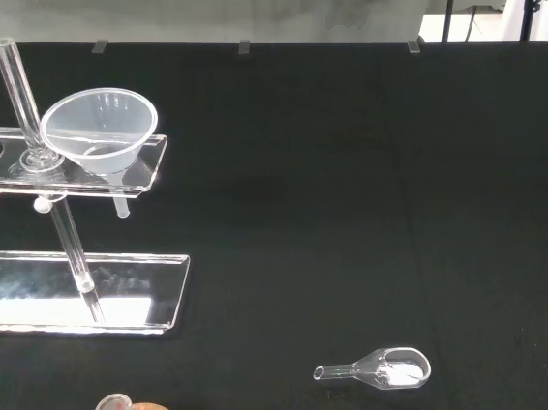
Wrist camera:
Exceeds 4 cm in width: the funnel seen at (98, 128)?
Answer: yes
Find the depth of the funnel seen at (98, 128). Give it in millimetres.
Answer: It's about 512 mm away.
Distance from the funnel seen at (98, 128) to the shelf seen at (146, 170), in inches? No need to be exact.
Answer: Looks like 2 in.
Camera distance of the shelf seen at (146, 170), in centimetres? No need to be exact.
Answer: The camera is 50 cm from the shelf seen at (146, 170).
